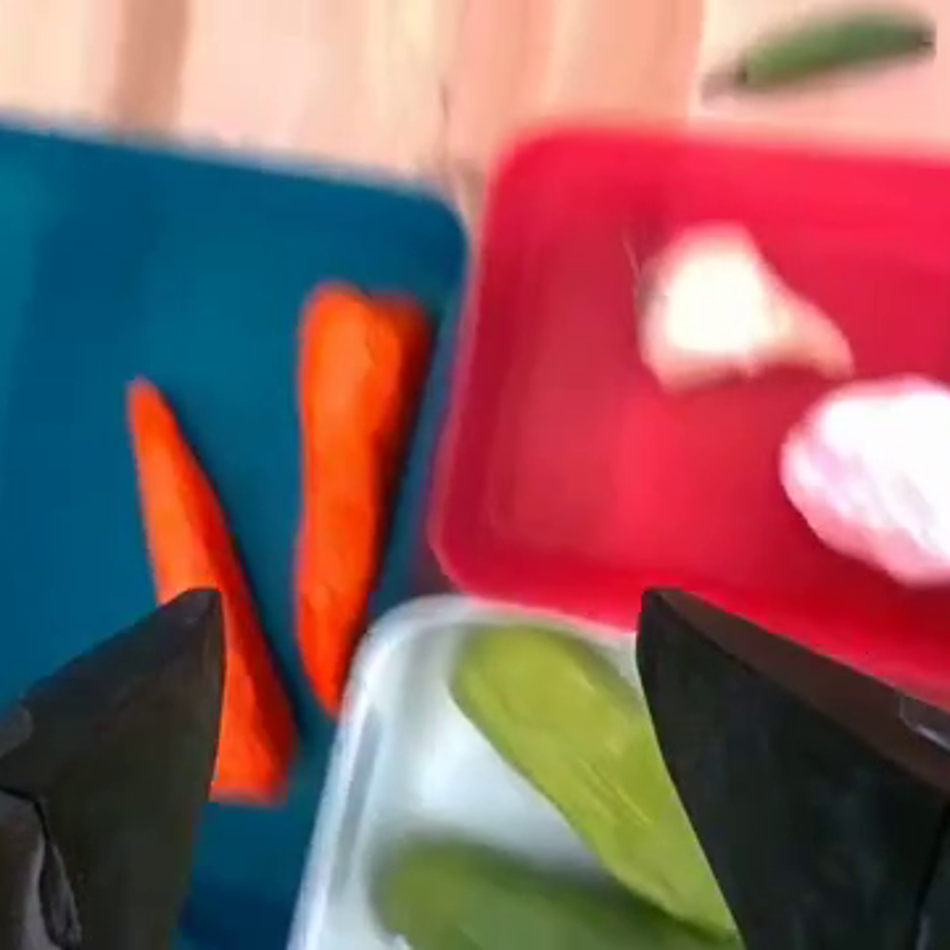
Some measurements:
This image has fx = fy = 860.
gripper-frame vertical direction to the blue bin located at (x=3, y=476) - down
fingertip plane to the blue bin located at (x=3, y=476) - 0.213 meters
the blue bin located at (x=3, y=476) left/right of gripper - left
